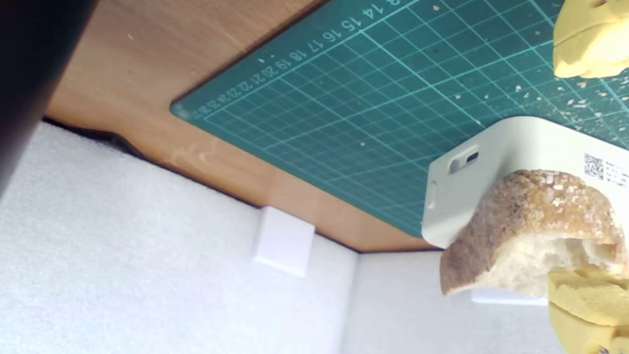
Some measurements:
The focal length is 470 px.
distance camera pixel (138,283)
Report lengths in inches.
Pixel (138,283) sits about 18.6 in away.
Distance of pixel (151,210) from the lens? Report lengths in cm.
The depth is 49.3 cm.
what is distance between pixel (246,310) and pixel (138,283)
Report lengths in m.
The distance is about 0.129 m.
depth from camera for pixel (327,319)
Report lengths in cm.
I'd estimate 61.1 cm.
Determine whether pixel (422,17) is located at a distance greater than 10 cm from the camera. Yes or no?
yes
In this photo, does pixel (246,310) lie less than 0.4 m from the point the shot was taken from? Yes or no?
no
